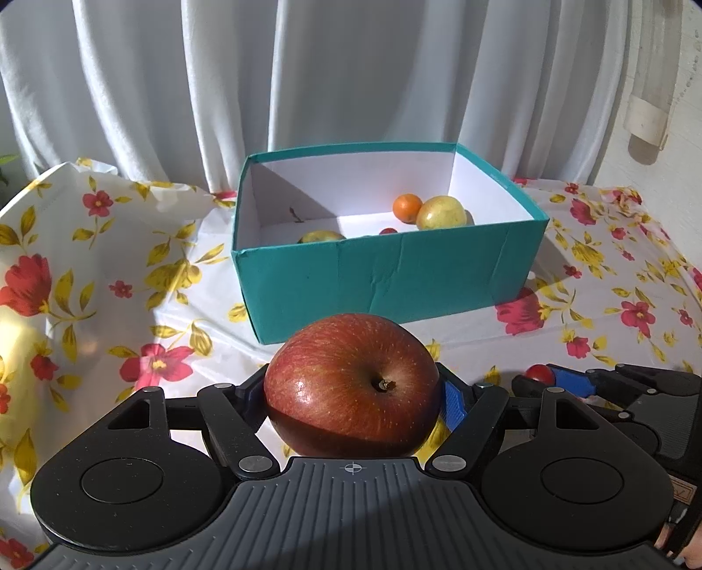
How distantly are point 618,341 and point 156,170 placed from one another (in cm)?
69.4

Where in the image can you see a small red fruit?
(388, 231)

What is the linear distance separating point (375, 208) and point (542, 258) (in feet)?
0.813

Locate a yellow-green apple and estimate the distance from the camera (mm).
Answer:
(441, 214), 379 mm

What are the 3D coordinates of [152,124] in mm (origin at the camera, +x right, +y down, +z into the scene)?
(-315, -263, 402)

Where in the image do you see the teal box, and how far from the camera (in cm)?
(386,276), 26.6 cm

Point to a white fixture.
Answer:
[645,123]

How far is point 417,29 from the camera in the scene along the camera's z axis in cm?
38.3

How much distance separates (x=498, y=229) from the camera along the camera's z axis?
25.8 centimetres

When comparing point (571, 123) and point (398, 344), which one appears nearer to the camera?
point (398, 344)

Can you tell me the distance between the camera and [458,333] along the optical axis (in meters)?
0.309

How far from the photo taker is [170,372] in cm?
27.0

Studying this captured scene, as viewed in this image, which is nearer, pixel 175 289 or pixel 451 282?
pixel 451 282

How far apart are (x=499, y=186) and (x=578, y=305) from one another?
0.175m

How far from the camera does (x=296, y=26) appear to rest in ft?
1.074

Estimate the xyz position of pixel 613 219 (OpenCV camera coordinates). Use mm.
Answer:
(519, -141, 486)

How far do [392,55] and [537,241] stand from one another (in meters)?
0.361

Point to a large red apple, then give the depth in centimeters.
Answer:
(351,384), 9.8 centimeters

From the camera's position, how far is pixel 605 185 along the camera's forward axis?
580 mm

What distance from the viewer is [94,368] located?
0.860 ft

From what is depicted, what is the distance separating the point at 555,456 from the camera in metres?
0.057

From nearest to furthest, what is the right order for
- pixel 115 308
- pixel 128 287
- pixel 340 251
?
pixel 340 251 → pixel 115 308 → pixel 128 287
